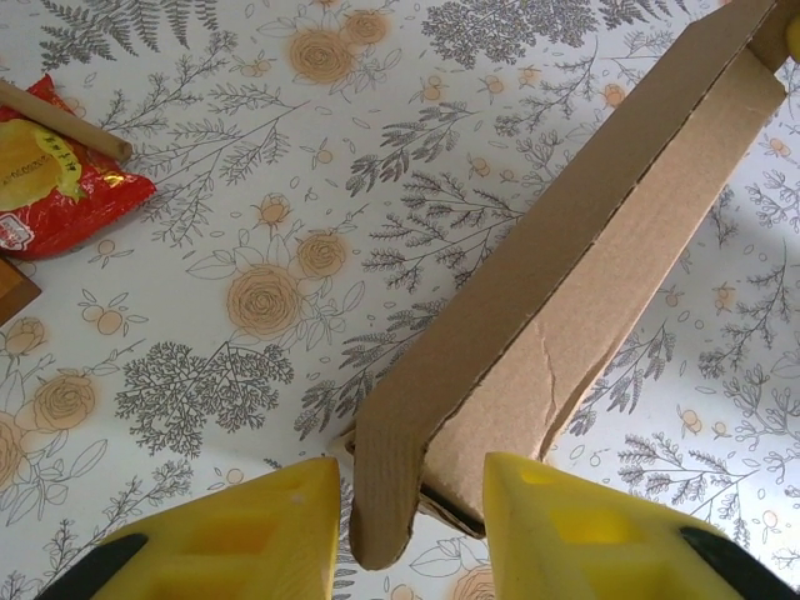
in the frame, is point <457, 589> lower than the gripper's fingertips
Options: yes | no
yes
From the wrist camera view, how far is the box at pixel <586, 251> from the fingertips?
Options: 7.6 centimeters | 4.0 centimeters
7.6 centimeters
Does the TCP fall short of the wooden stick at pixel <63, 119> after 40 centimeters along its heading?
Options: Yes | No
No
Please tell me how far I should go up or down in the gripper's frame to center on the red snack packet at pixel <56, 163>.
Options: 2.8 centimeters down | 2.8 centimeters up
2.8 centimeters up
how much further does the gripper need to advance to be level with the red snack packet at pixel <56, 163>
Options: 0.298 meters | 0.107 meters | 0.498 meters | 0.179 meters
0.179 meters
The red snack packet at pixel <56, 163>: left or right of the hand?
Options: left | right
left
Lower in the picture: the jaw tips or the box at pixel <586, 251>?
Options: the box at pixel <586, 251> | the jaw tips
the jaw tips
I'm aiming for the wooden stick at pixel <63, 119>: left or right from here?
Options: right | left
left
